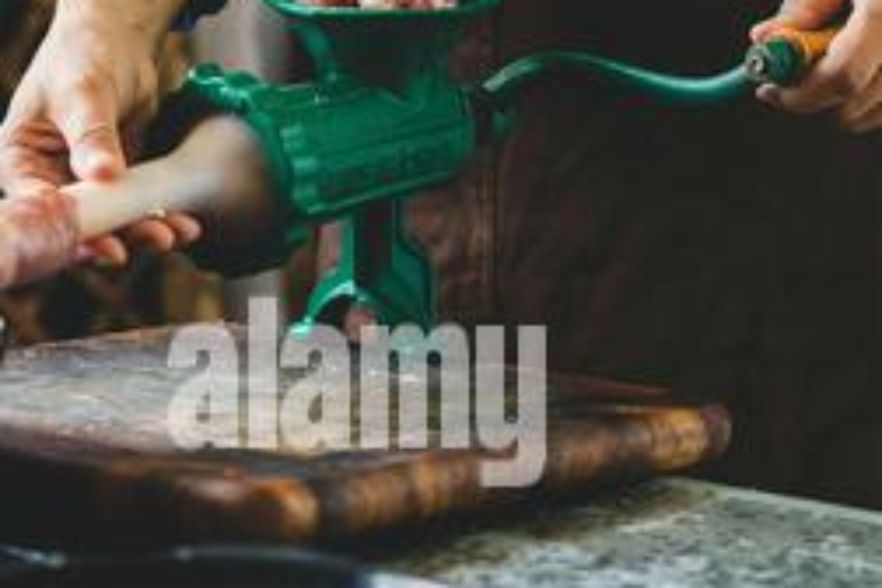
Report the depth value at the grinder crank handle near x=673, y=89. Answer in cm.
189 cm
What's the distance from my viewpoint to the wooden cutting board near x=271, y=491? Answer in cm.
160 cm
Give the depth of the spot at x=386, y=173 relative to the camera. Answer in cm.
185 cm
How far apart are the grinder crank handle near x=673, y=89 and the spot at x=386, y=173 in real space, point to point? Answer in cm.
16 cm
